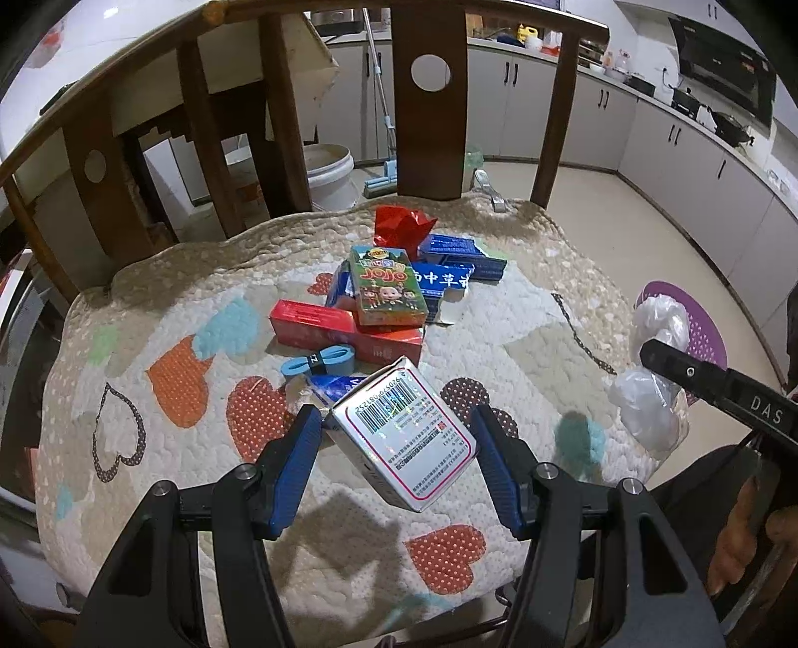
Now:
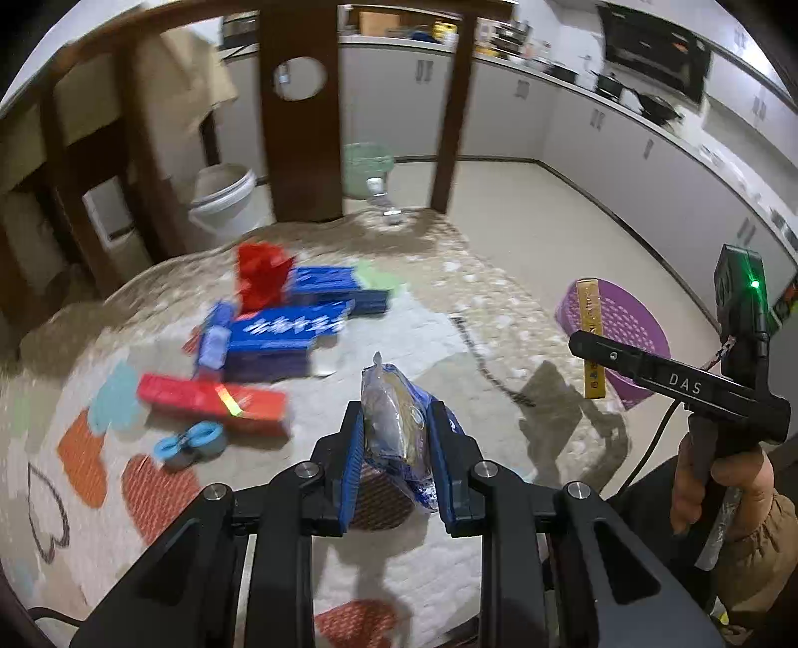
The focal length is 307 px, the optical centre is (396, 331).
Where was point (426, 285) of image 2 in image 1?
[529, 264]
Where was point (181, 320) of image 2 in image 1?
[304, 267]
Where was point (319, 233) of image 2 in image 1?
[438, 209]
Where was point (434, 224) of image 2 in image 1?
[536, 215]
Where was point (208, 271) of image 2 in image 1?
[333, 229]
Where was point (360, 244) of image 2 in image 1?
[472, 224]
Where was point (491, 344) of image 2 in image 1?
[582, 320]
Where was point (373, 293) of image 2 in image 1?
[495, 261]
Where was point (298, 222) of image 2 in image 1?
[419, 197]
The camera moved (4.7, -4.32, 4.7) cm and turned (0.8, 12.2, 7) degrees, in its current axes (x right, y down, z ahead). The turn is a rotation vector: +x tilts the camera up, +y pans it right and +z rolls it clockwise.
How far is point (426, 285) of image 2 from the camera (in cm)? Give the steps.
In image 1: (529, 264)
Lens distortion: too large to triangulate
Depth ≈ 33.8 cm
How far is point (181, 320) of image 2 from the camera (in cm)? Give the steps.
In image 1: (304, 267)
Lens distortion: too large to triangulate
Depth ≈ 28.3 cm
